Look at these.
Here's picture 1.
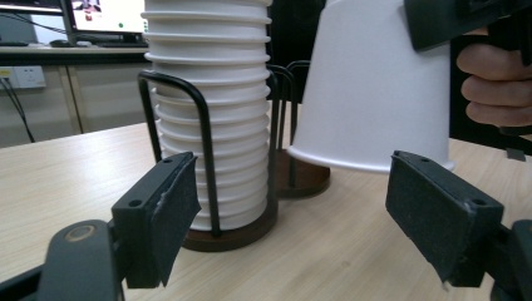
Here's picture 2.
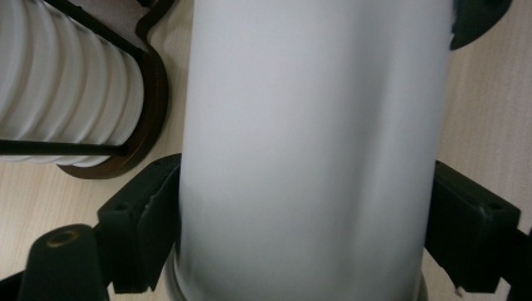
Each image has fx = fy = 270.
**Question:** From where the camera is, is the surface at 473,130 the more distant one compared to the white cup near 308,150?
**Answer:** yep

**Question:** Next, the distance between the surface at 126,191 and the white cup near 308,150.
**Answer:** 4.8 cm

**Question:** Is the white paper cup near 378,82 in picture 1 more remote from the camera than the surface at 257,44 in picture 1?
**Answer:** nope

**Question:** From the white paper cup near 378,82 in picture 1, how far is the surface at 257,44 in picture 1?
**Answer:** 8.9 cm

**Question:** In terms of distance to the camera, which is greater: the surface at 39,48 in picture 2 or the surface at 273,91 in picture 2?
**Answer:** the surface at 39,48 in picture 2

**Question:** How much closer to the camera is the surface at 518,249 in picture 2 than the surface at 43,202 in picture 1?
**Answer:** 21.1 cm

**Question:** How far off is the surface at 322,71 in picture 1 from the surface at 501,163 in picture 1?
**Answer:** 39.2 cm

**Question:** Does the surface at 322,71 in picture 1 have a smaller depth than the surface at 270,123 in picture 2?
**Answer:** nope

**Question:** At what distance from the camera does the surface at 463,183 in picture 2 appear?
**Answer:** 6.4 cm

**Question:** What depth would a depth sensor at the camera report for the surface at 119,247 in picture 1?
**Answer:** 6.2 cm

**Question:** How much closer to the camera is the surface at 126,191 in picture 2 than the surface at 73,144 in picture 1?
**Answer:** 33.7 cm

